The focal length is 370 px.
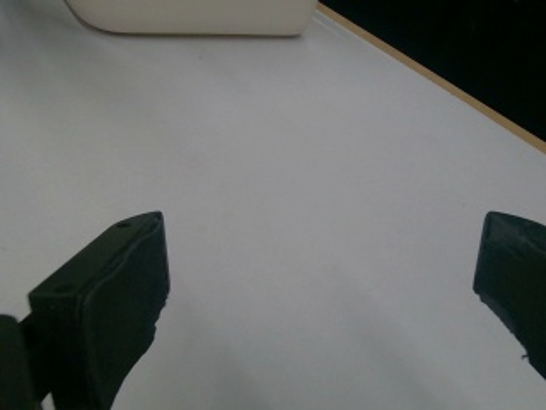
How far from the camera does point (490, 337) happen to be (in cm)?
18.1

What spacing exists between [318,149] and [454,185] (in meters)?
0.109

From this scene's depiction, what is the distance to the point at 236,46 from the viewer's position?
358 mm

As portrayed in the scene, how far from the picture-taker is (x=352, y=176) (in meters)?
0.252

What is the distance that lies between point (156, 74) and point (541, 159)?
1.193 ft

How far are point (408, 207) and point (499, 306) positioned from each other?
0.164 metres

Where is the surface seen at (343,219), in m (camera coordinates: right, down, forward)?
(0.042, 0.009, 0.218)

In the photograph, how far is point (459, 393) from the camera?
15.5 cm

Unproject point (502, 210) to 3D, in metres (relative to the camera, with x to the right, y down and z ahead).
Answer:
(0.171, 0.004, 0.267)

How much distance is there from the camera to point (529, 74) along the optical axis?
4.512ft

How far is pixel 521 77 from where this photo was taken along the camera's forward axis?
4.596 ft

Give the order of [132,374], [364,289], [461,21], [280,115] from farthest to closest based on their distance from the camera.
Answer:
1. [461,21]
2. [280,115]
3. [364,289]
4. [132,374]

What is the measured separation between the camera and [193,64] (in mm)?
312

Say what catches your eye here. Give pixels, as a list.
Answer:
- bin (186, 16)

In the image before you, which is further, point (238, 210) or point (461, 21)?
point (461, 21)

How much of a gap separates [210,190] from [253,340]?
0.089 meters

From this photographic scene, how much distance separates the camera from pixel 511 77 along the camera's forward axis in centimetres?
142.0

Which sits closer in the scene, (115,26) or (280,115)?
(280,115)
